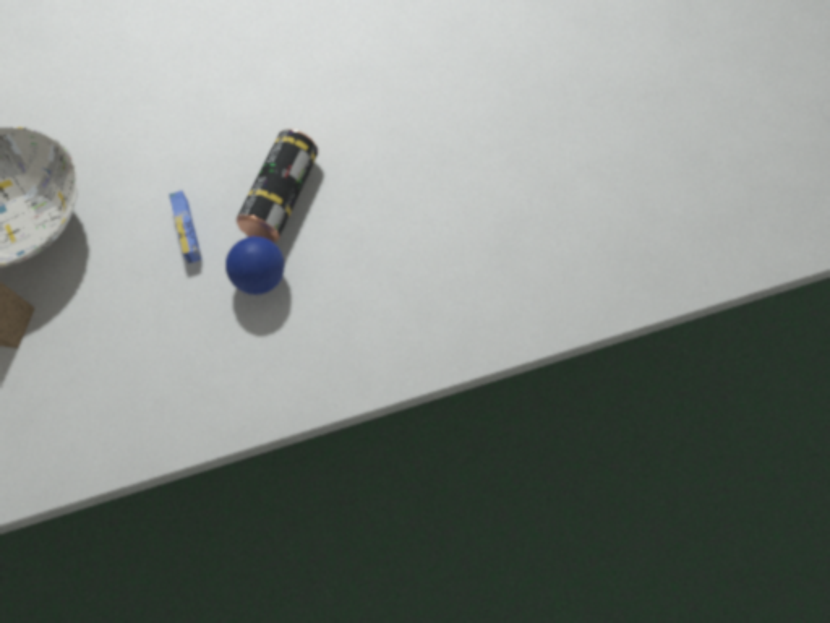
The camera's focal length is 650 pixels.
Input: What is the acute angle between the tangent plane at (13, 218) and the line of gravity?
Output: 90 degrees
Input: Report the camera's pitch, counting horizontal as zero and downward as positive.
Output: 67 degrees
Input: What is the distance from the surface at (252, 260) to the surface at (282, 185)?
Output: 0.107 metres
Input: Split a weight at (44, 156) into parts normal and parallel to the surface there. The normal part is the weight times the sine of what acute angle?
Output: 36 degrees
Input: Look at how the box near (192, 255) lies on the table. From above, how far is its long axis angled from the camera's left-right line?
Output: 71 degrees
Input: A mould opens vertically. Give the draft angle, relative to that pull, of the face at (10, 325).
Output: 0 degrees
